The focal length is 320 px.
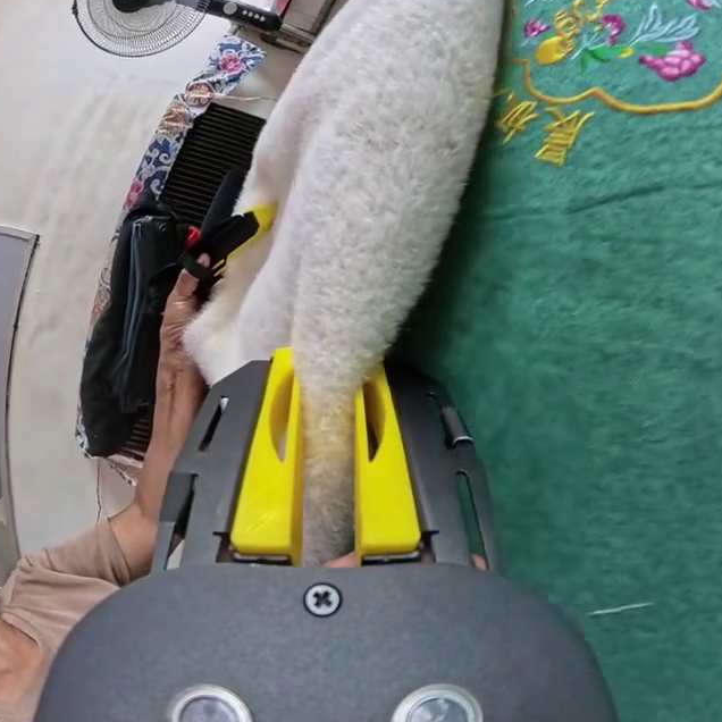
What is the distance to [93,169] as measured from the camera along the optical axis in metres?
0.896

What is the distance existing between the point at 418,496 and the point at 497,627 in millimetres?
35

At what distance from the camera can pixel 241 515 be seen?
0.208ft

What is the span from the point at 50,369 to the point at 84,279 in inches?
16.55

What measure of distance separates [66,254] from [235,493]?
151.4 centimetres

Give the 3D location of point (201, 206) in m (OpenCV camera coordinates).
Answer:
(-0.597, -0.592, 1.035)

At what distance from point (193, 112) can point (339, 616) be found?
1494 millimetres

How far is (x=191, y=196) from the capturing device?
101.7 centimetres

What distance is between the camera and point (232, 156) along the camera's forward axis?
3.383ft

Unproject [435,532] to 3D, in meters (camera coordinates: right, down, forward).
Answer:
(0.017, 0.037, 0.064)

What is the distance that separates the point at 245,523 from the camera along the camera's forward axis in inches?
2.43

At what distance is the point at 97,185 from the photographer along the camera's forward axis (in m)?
0.918

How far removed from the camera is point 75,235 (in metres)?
0.915

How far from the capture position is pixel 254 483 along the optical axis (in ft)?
0.230

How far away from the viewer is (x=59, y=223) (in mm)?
871

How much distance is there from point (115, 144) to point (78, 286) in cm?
63.8

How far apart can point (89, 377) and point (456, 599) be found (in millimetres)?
825

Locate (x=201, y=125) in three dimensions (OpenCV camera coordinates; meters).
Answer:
(-0.608, -0.933, 0.956)
